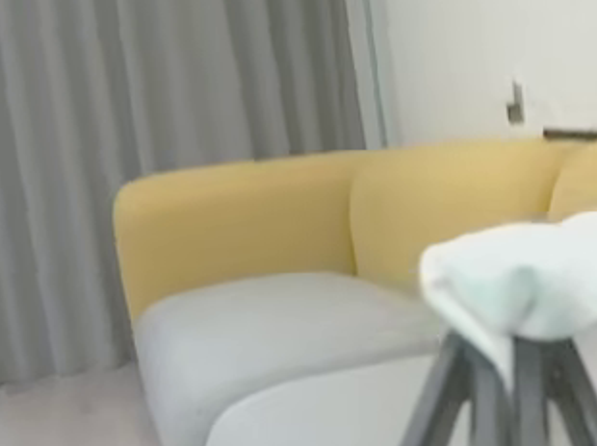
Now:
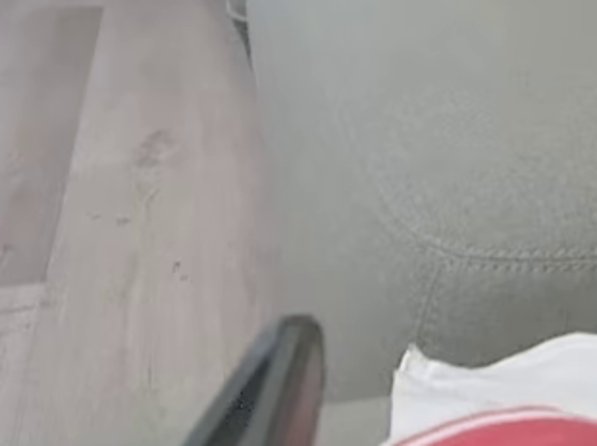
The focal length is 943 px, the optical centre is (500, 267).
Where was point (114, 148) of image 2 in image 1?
out of view
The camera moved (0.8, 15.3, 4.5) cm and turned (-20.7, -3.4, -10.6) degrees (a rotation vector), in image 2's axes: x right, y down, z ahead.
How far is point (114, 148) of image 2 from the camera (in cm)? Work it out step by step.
Match in image 1: out of view, so can't triangulate
Depth by eye ≈ 135.4 cm
